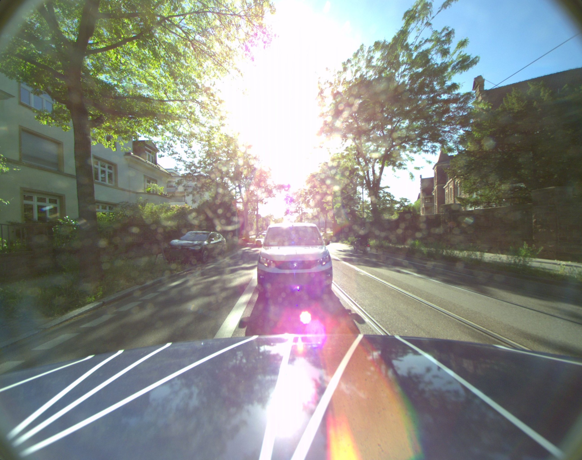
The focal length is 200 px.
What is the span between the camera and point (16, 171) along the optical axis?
10.3 meters

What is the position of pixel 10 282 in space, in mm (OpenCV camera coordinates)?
(-8500, 1519, 6178)

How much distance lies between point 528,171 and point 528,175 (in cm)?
43

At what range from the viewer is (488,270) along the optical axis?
7161 mm

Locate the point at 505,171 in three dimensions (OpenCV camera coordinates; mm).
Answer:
(12899, -3685, 12323)

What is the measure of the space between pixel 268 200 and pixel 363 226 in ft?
71.5

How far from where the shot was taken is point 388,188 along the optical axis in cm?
4451

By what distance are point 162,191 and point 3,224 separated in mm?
11424

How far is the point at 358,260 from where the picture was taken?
11.1m

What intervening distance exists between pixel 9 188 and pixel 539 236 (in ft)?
78.3

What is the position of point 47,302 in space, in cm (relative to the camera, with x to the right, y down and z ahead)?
(-495, 141, 413)

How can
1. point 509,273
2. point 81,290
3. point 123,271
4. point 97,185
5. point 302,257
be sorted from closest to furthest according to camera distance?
point 302,257 < point 81,290 < point 123,271 < point 509,273 < point 97,185

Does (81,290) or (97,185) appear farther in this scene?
(97,185)

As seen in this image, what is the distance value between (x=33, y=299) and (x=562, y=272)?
1452 centimetres

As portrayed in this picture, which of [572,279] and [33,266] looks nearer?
[572,279]

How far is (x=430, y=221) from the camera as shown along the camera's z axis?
46.9 ft

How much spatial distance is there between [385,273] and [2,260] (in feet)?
40.1

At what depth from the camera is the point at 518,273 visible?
20.4 feet

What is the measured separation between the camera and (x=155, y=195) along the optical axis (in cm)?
1936

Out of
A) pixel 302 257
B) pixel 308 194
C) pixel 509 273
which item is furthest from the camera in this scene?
pixel 308 194

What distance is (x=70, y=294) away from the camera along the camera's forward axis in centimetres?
493

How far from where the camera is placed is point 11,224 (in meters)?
9.97
